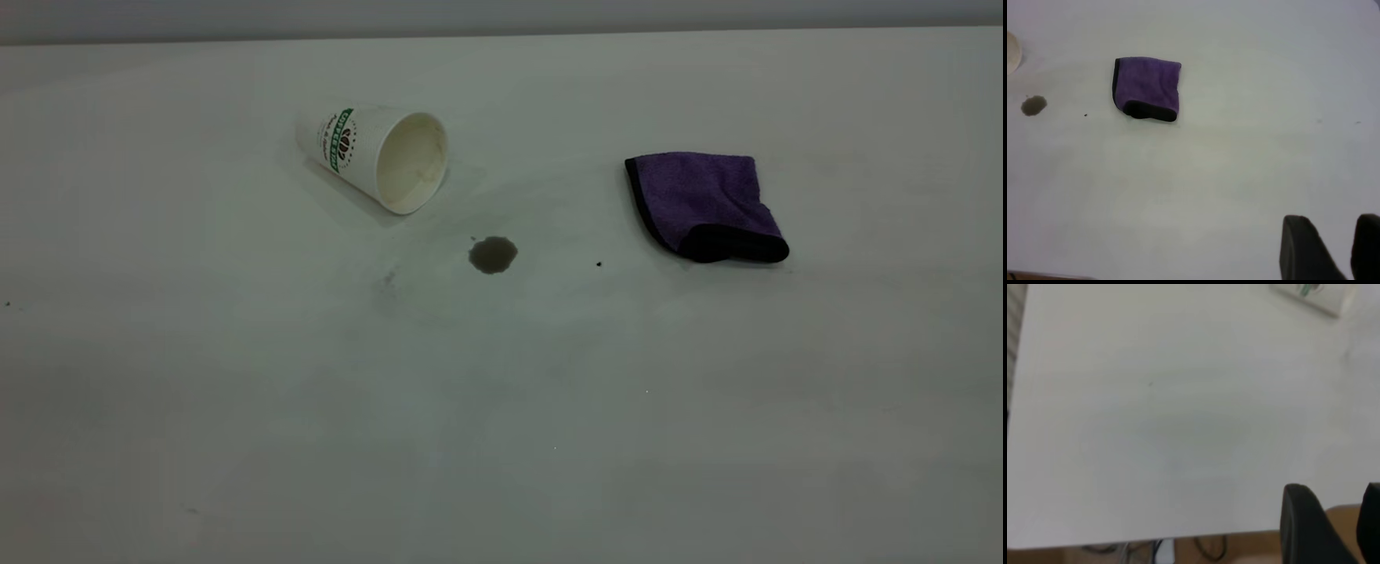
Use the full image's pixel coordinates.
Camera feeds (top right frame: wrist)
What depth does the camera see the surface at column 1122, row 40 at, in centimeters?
about 65 cm

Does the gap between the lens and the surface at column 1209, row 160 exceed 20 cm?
yes

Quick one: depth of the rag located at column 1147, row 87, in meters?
about 0.59 m

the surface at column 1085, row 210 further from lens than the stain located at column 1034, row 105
no

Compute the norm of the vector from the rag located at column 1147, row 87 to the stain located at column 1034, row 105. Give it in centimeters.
about 18 cm

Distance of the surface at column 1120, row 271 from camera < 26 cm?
no

